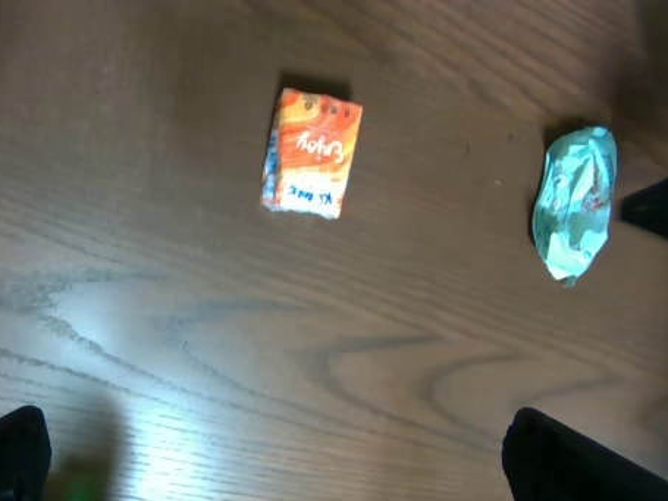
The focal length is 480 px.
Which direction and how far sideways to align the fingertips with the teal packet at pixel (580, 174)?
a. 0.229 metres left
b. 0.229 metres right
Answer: b
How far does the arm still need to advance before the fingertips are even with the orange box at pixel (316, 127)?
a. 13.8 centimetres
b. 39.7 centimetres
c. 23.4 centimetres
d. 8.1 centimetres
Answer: c
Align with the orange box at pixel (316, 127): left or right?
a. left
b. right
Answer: b
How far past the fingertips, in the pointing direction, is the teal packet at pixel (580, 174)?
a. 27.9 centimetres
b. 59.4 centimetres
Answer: a
